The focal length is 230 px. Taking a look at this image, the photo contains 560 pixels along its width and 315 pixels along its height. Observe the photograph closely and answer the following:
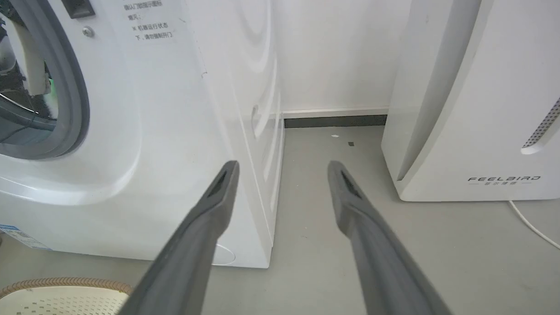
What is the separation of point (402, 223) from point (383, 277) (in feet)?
1.76

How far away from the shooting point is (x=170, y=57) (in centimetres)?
17.1

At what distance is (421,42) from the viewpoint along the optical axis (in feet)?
1.27

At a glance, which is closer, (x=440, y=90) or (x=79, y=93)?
(x=79, y=93)

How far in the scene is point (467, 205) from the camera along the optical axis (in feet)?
1.73

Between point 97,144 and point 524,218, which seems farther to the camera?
point 524,218

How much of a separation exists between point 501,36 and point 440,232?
396 millimetres

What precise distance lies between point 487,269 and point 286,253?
398mm

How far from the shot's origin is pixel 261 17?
1.371ft

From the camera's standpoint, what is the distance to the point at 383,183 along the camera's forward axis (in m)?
0.61

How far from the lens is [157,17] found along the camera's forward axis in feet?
0.50

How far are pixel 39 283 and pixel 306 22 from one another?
30.48 inches

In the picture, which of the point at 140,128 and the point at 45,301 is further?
the point at 45,301

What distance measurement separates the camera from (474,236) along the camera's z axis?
474mm

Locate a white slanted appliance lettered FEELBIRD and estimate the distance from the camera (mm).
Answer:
(481, 107), 337 mm

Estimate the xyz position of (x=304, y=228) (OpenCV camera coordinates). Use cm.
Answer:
(5.7, 16.8, 53.4)

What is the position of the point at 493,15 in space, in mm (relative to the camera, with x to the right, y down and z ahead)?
(258, -172, 256)

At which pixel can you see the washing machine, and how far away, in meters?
[170, 129], 0.220 meters

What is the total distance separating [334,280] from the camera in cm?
44.6

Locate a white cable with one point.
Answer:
(536, 227)
